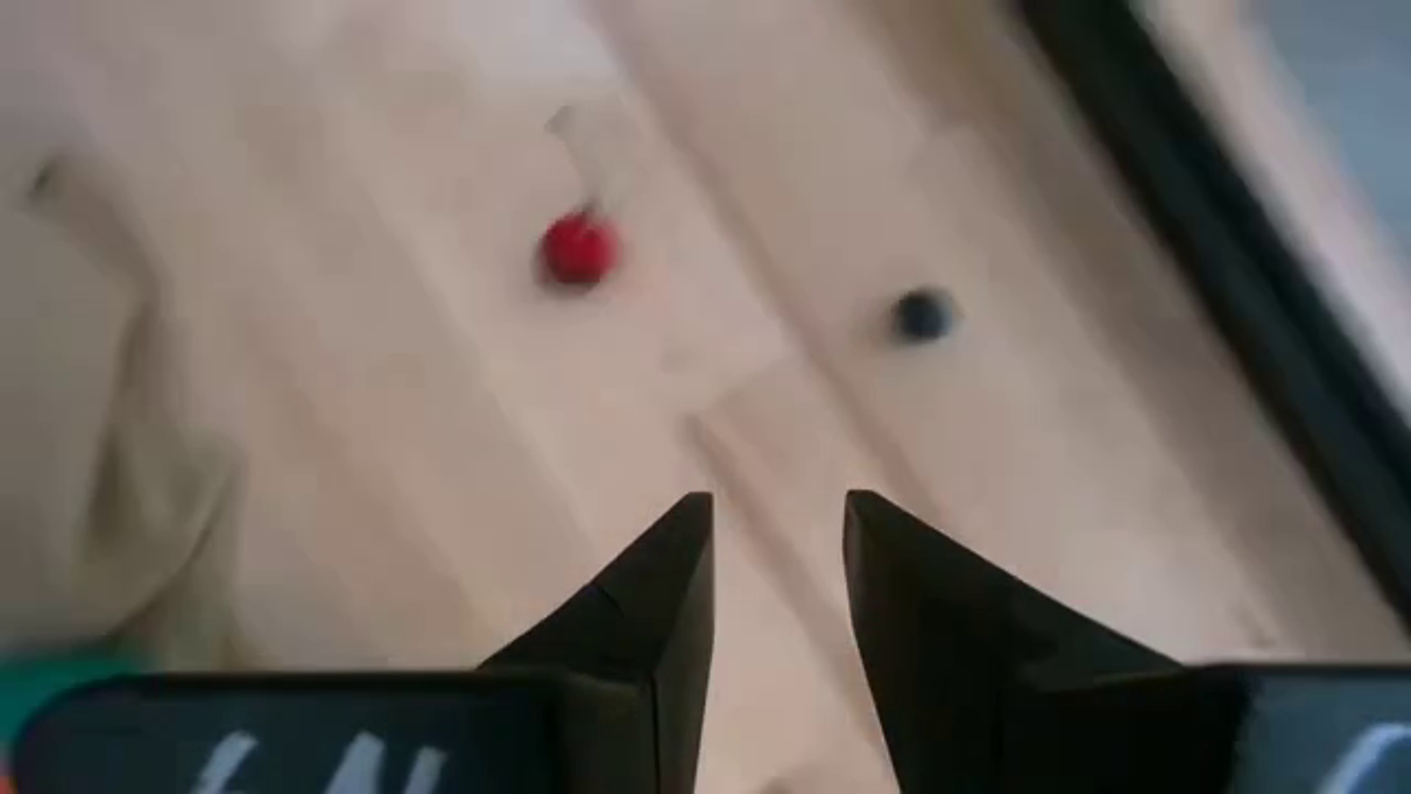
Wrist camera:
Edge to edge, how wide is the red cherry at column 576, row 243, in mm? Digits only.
23
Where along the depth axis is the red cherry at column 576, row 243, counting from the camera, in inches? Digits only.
8.3
